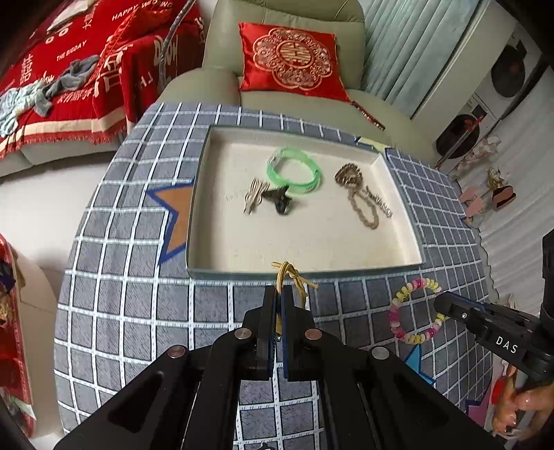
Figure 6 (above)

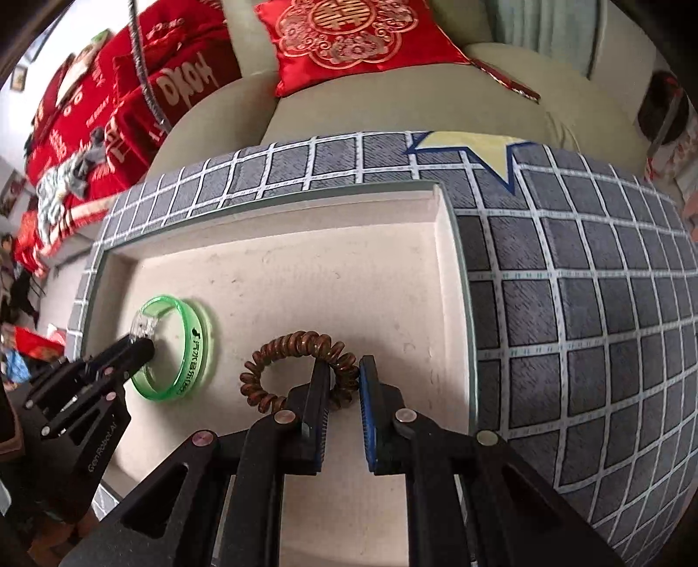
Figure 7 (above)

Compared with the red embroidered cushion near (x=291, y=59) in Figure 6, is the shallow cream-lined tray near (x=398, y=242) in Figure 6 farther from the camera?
no
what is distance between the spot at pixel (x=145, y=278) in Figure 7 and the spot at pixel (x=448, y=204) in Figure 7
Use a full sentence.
In the real scene, the spot at pixel (x=145, y=278) in Figure 7 and the spot at pixel (x=448, y=204) in Figure 7 are separated by 9.5 in, point to point.
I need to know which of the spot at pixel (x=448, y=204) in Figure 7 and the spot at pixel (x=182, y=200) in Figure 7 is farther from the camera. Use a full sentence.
For the spot at pixel (x=448, y=204) in Figure 7 versus the spot at pixel (x=182, y=200) in Figure 7, the deeper object is the spot at pixel (x=182, y=200) in Figure 7.
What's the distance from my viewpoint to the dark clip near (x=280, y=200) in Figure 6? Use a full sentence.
The dark clip near (x=280, y=200) in Figure 6 appears at a camera distance of 9.7 in.
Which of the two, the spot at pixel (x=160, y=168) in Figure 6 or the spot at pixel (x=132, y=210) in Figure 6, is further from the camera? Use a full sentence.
Between the spot at pixel (x=132, y=210) in Figure 6 and the spot at pixel (x=160, y=168) in Figure 6, the one that lies farther from the camera is the spot at pixel (x=160, y=168) in Figure 6.
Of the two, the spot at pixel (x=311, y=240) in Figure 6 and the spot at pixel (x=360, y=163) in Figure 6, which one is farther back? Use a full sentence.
Of the spot at pixel (x=311, y=240) in Figure 6 and the spot at pixel (x=360, y=163) in Figure 6, the one farther from the camera is the spot at pixel (x=360, y=163) in Figure 6.
